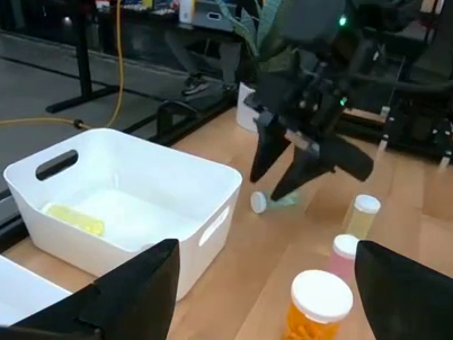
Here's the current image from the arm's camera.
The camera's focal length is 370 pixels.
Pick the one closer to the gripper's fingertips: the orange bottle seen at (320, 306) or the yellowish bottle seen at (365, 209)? The orange bottle
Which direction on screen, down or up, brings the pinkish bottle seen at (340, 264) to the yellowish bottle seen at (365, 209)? Up
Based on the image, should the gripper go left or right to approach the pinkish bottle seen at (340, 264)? Right
